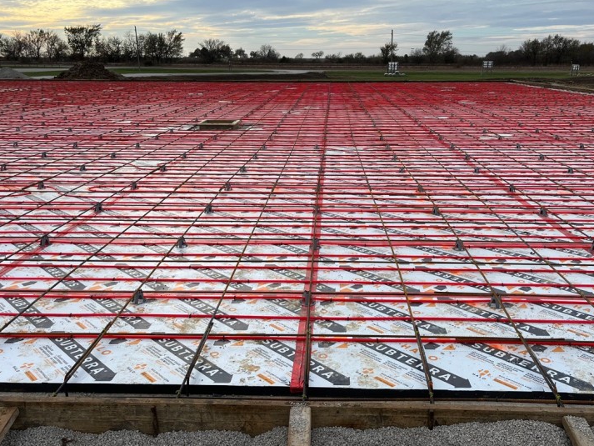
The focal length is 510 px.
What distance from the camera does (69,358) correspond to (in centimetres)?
378

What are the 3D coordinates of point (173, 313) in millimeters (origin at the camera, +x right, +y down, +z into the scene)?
(-1022, 753, 4335)

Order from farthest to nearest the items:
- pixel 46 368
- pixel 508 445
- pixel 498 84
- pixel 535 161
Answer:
pixel 498 84 → pixel 535 161 → pixel 46 368 → pixel 508 445

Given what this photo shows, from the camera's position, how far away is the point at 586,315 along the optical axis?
4.19 meters

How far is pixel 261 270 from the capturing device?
202 inches

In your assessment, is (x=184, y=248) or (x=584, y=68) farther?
(x=584, y=68)

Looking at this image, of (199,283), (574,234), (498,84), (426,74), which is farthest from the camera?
(426,74)

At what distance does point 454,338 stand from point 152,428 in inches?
87.7

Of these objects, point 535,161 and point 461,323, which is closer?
point 461,323

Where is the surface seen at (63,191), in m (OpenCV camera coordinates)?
(-3.46, -0.47, 7.78)

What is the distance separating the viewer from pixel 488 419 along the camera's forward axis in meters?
3.16

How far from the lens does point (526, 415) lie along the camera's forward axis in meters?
3.14

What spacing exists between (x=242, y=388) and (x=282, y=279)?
1615 mm

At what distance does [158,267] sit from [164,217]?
1528 millimetres

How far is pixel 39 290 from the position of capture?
4.79 m

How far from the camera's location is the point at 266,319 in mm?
4202

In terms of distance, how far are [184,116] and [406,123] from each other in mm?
6603

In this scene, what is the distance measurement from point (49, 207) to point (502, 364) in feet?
19.7

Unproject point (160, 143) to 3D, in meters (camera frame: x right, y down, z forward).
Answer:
(-2.98, -1.73, 11.33)

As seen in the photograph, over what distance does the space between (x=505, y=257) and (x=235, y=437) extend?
3.45 m

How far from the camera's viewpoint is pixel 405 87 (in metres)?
28.2

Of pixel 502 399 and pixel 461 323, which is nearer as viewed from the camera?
pixel 502 399

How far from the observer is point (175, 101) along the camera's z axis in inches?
792
